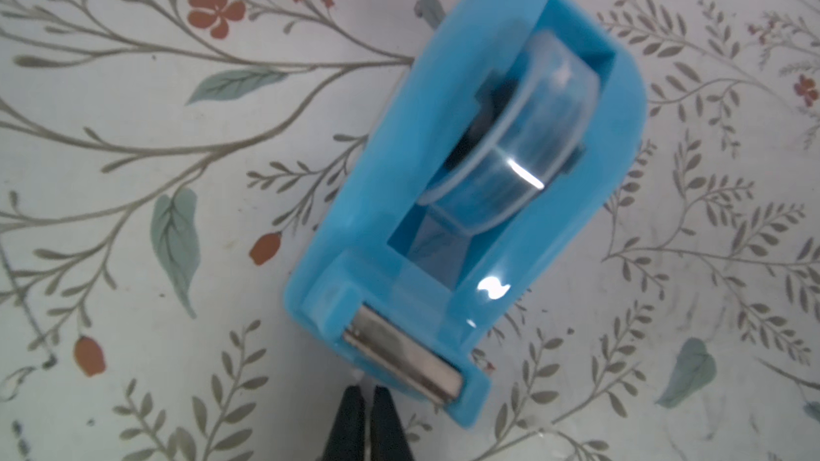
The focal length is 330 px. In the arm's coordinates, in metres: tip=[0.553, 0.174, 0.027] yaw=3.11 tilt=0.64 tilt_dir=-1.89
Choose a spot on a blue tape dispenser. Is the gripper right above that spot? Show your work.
Blue tape dispenser: at (497, 157)
Going straight down, the gripper lands at: (370, 408)
Offset right in the image ≈ 0.013 m
Offset up in the image ≈ 0.055 m
Image right, in the arm's axes = (cos(yaw), sin(yaw)) = (cos(3.11), sin(3.11)) = (-1.000, 0.032)
Image up, in the arm's axes = (-sin(yaw), cos(yaw)) = (-0.032, -1.000)
Move = offset right * image right + offset up * image up = 0.013 * (-1.000, 0.032) + 0.055 * (-0.032, -1.000) = (-0.015, -0.055) m
Goal = tip + move = (0.553, 0.174) + (-0.015, -0.055) = (0.538, 0.119) m
Distance to move = sqrt((-0.015)^2 + (-0.055)^2) = 0.057 m
Lined up (within 0.02 m)? 0.057 >= 0.02, so no
